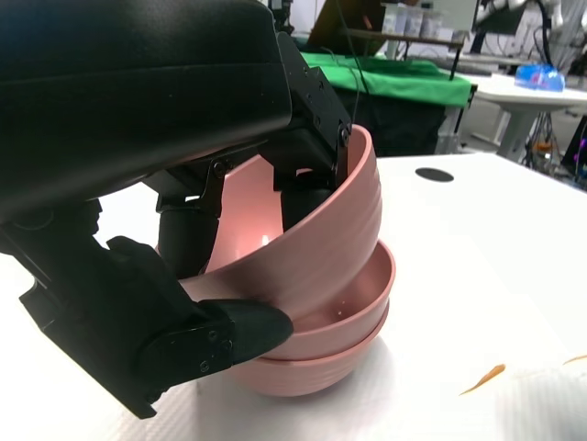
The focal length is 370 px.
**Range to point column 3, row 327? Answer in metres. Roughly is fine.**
roughly 0.24 m

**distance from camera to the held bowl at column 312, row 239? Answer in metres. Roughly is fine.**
roughly 0.12 m

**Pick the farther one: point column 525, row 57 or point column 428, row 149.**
point column 525, row 57

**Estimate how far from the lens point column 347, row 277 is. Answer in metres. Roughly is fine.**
roughly 0.14 m

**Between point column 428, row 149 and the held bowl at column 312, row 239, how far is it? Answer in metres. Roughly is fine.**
roughly 0.94 m

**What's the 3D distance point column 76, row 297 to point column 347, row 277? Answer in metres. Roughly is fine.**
roughly 0.09 m

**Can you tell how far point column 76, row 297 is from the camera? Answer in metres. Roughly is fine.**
roughly 0.08 m

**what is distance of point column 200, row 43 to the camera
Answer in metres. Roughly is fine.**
roughly 0.07 m

